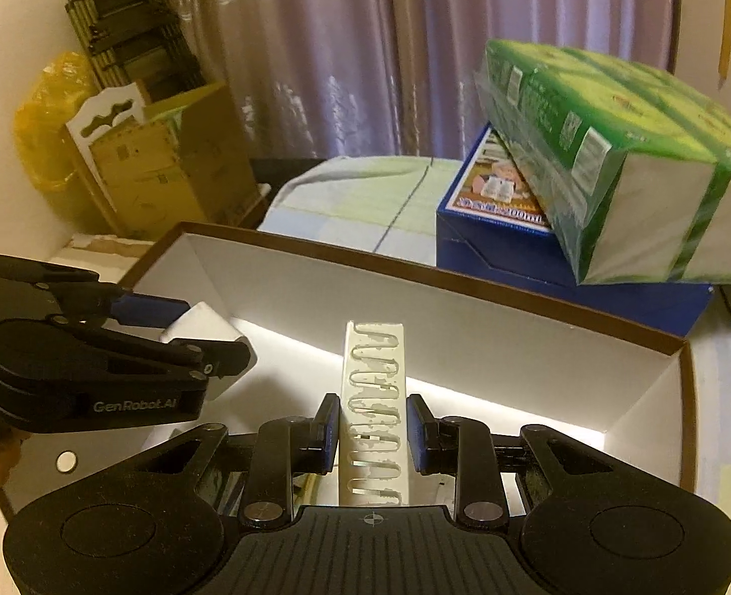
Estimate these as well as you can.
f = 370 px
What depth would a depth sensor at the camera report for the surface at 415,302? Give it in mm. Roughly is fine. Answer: 209 millimeters
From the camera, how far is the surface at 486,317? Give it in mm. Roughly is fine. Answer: 191 millimeters
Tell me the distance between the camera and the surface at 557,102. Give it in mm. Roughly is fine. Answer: 187 millimeters
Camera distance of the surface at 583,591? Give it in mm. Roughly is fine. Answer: 33 millimeters
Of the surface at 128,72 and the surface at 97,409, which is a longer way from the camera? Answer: The surface at 128,72
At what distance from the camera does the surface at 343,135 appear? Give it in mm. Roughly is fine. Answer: 1412 millimeters
